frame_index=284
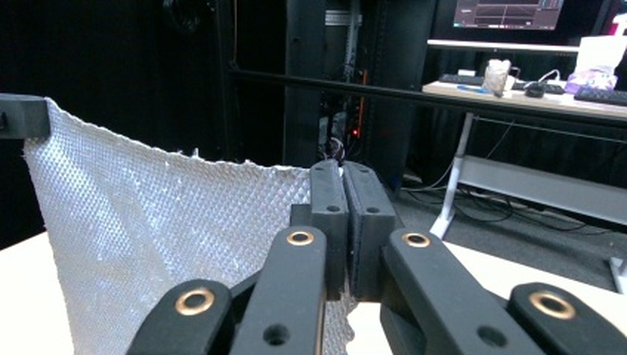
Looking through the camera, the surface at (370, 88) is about 1.11 m away.
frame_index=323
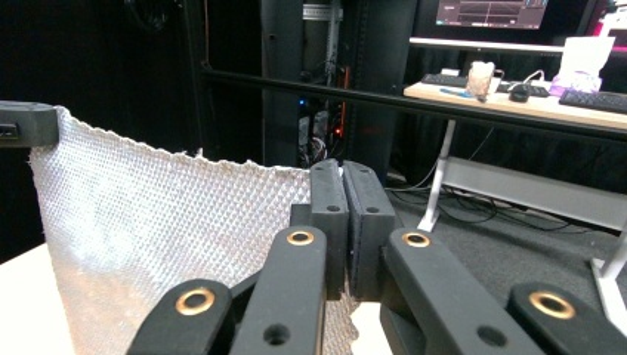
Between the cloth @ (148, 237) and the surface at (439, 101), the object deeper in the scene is the surface at (439, 101).
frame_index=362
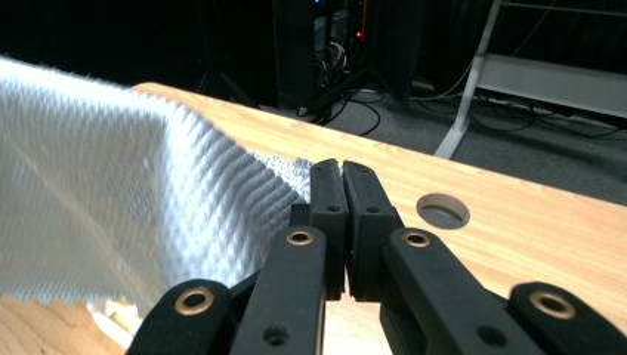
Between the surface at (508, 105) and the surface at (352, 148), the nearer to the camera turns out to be the surface at (352, 148).
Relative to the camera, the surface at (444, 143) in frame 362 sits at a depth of 1.41 m.
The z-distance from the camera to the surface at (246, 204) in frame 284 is 0.13 m.
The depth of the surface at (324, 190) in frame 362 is 0.09 m.
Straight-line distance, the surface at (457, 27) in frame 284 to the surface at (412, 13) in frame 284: 0.23 m.
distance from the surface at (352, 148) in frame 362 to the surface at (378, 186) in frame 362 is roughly 0.31 m
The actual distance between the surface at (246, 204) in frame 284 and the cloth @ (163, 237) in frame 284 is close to 0.07 m.
